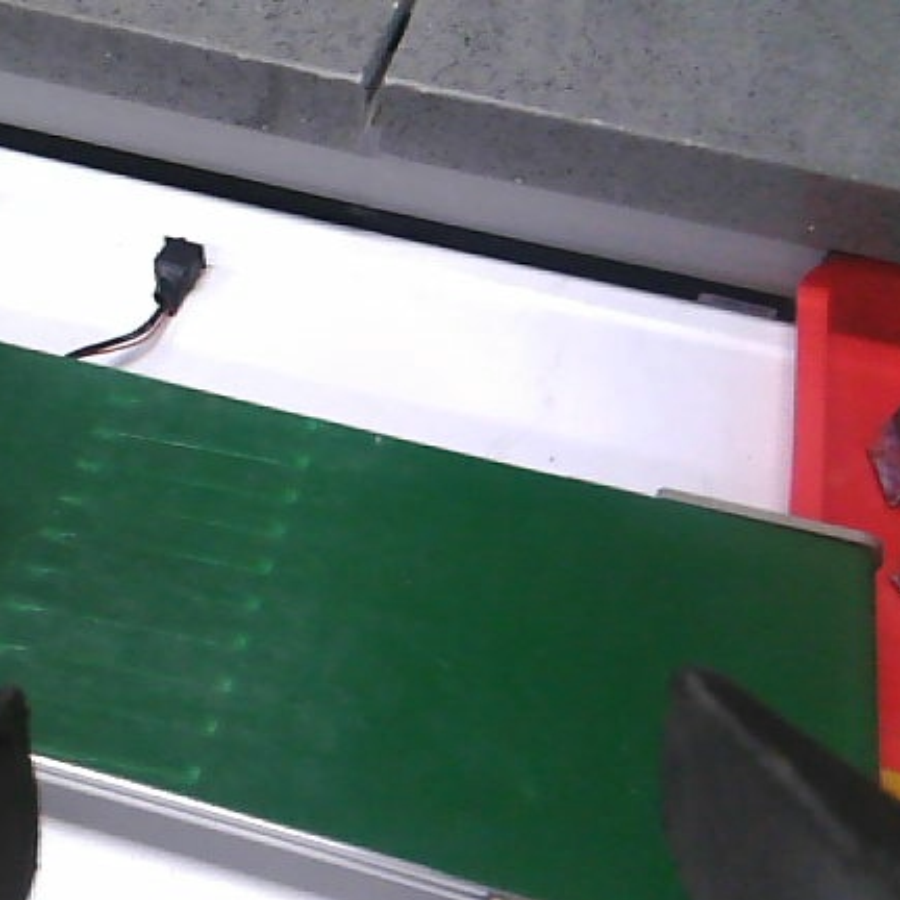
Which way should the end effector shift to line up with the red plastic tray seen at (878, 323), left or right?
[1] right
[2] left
[1] right
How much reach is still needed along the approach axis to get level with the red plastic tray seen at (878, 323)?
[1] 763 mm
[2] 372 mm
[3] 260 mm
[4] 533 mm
[2] 372 mm
